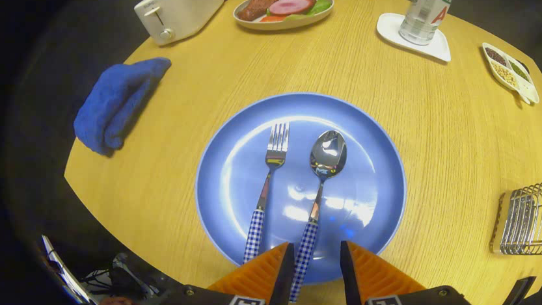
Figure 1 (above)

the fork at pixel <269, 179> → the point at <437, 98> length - 252 mm.
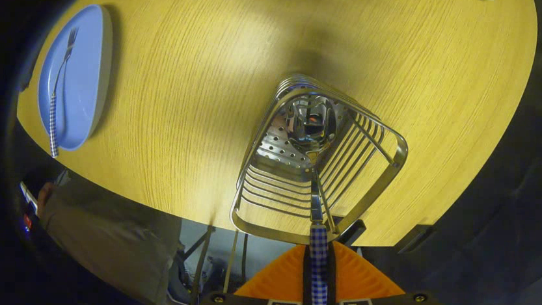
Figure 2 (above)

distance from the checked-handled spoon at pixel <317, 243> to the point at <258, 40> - 184 mm.
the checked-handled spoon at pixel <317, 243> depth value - 117 mm.
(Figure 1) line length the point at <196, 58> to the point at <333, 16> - 272 mm.
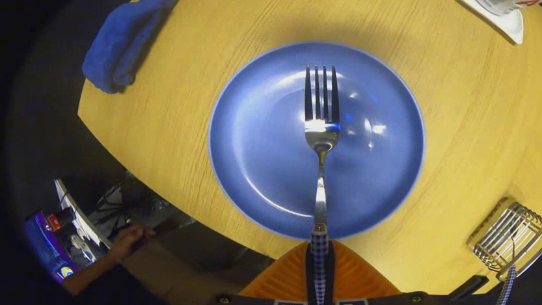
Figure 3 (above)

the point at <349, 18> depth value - 172 mm.
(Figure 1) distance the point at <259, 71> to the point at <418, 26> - 268 mm.
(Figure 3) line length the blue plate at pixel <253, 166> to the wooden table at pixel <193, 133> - 93 mm.
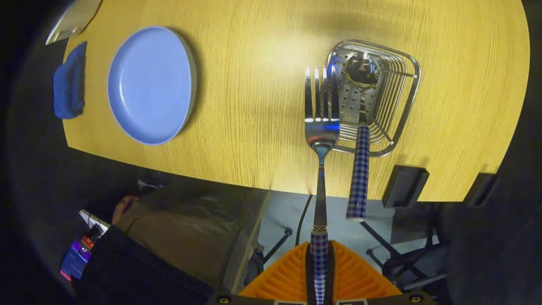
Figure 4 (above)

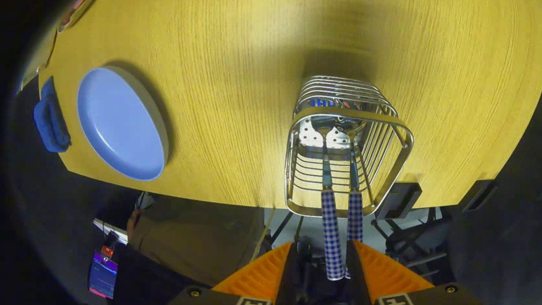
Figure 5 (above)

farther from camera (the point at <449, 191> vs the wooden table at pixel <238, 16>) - The point at <449, 191>.
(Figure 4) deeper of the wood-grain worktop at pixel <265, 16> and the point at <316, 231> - The wood-grain worktop at pixel <265, 16>.
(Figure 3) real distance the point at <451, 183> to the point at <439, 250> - 119 mm.
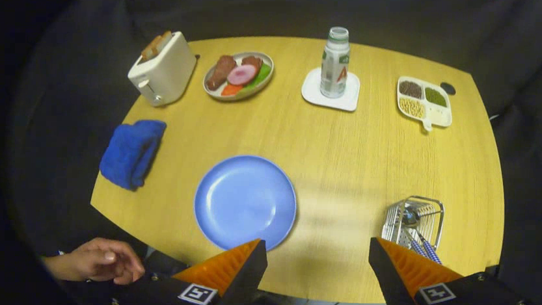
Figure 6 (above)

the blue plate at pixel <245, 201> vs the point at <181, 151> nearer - The blue plate at pixel <245, 201>.
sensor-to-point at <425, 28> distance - 390 mm.
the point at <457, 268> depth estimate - 238 mm.
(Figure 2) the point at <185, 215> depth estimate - 277 mm.
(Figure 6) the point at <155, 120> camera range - 523 mm.
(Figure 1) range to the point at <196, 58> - 339 mm.
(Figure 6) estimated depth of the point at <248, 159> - 423 mm.
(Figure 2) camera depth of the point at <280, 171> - 230 mm.
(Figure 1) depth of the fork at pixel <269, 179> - 209 mm.
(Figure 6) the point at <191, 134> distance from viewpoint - 512 mm.
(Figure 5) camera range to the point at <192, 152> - 293 mm.
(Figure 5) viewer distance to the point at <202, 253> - 382 mm.
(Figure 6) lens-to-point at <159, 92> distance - 523 mm.
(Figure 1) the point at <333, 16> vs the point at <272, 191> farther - The point at <333, 16>.
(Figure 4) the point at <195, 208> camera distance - 461 mm.
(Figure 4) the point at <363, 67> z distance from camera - 209 mm.
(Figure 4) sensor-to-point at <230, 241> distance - 402 mm.
